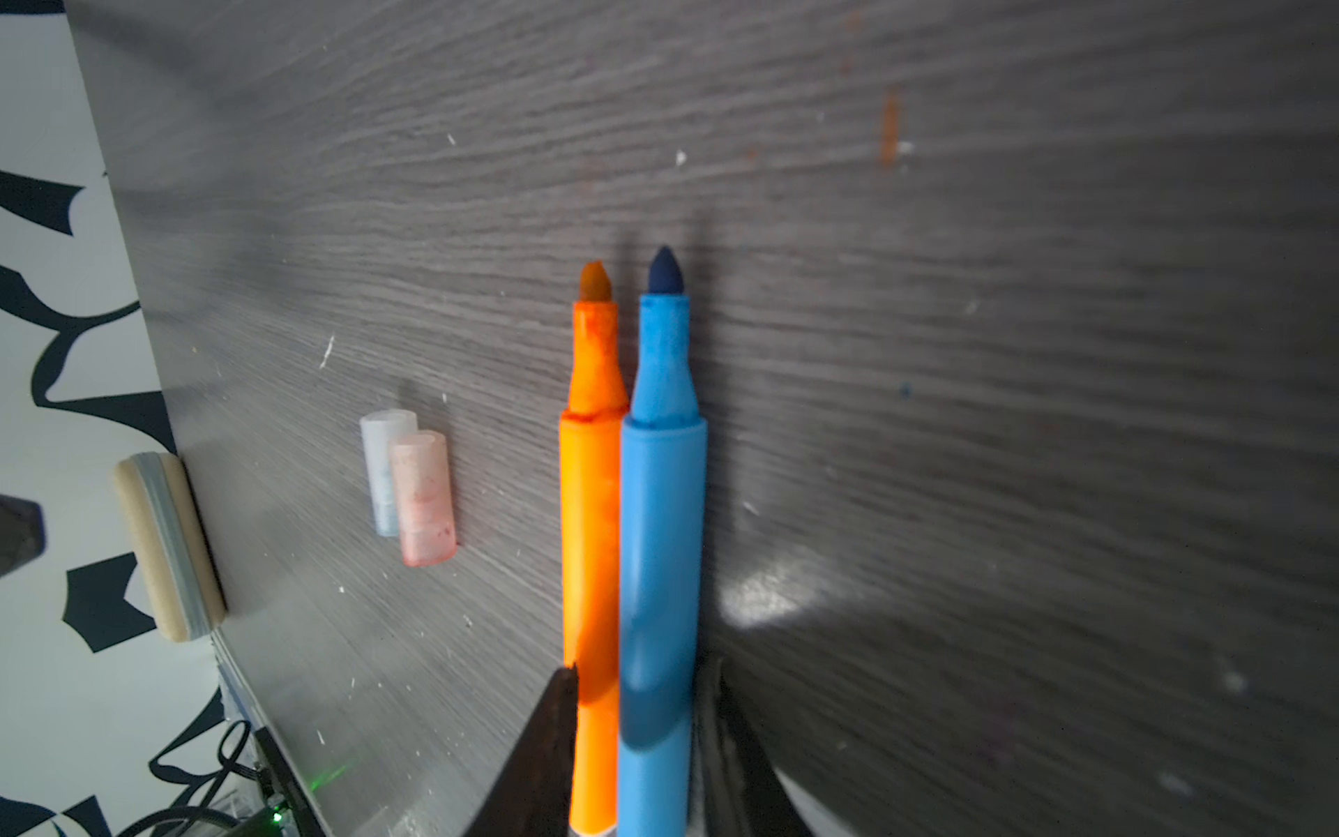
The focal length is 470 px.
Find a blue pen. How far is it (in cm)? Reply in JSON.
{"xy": [662, 425], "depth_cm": 7.5}
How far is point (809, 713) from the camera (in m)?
0.083
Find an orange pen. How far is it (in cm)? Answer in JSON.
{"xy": [597, 396], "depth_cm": 8.4}
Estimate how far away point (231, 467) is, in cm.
33.3
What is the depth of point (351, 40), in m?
0.128
